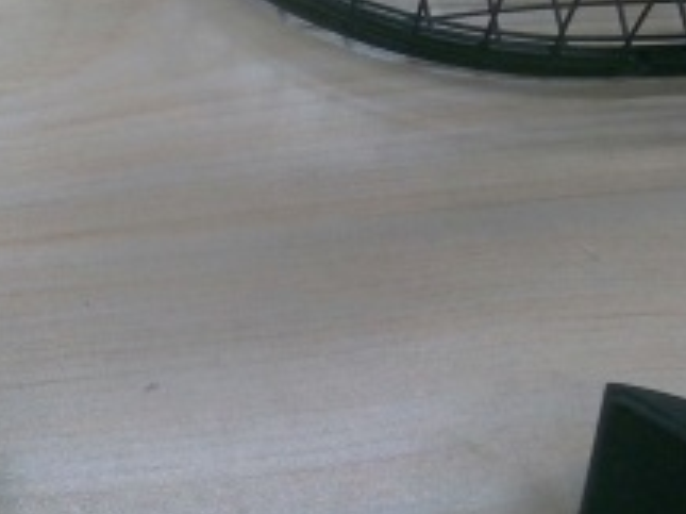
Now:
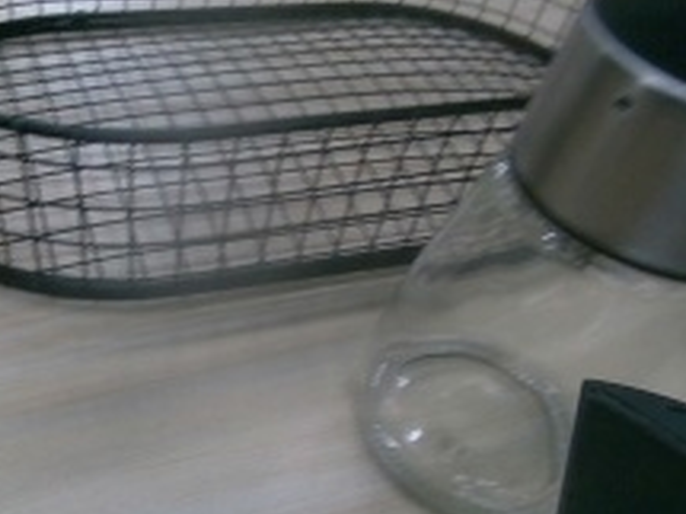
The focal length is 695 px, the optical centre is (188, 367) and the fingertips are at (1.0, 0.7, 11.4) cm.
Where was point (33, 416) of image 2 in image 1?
[397, 222]
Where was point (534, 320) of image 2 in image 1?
out of view
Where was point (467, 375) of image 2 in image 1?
out of view
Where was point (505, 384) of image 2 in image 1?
out of view
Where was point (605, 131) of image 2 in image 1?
out of view
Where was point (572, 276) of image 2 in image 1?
out of view
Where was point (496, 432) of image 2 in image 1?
out of view
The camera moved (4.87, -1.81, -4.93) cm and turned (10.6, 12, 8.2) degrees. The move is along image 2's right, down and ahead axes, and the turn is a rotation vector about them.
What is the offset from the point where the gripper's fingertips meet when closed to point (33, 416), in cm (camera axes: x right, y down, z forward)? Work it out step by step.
Same point in image 1: (397, 222)
Lens distortion: small
With the camera's turn undone = (397, 222) rotated by (-10.6, -12, -8.2) degrees = (230, 339)
Parallax in x = 230 - 33 = 197 px
Pixels from centre = 230 - 188 = 42 px
Depth = (focal length · move right - pixels from centre · move ahead) / parallax = (695 · 4.87 - 42 · (-4.93)) / 197 = (3384.65 - (-207.06)) / 197 = 3591.71 / 197 = 18.2 cm
Right of the camera = (x - centre x) · depth / focal length = (33 - 188) · 18.2 / 695 = -4.1 cm
Down from the camera = (y - centre y) · depth / focal length = (416 - 367) · 18.2 / 695 = 1.3 cm
From the fingertips = (right, down, depth) - fingertips = (-4.1, 1.3, 18.2) - (1.0, 0.7, 11.4) = (-5.1, 0.6, 6.8) cm
Is that point where the fingertips would close? no
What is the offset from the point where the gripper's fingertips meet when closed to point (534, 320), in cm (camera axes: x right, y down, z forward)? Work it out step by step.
Same point in image 1: out of view, so can't triangulate
Depth by eye ≈ 12.8 cm
Right of the camera = (x - centre x) · depth / focal length = (534 - 188) · 12.8 / 695 = 6.4 cm
Down from the camera = (y - centre y) · depth / focal length = (320 - 367) · 12.8 / 695 = -0.9 cm
From the fingertips = (right, down, depth) - fingertips = (6.4, -0.9, 12.8) - (1.0, 0.7, 11.4) = (5.4, -1.6, 1.4) cm
Is that point where the fingertips would close? no
